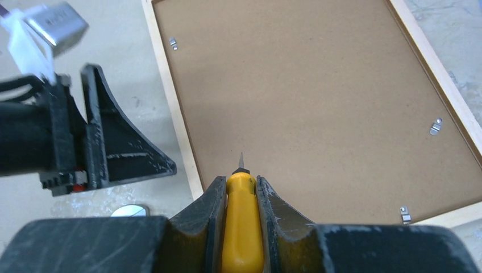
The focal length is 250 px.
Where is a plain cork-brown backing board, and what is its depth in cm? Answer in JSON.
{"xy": [307, 92], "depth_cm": 31.6}
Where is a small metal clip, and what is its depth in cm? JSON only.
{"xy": [436, 128], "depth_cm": 28.7}
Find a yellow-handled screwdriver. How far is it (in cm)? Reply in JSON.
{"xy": [243, 258], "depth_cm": 8.6}
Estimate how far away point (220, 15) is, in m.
0.36
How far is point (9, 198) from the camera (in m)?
0.36
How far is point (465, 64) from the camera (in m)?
0.30
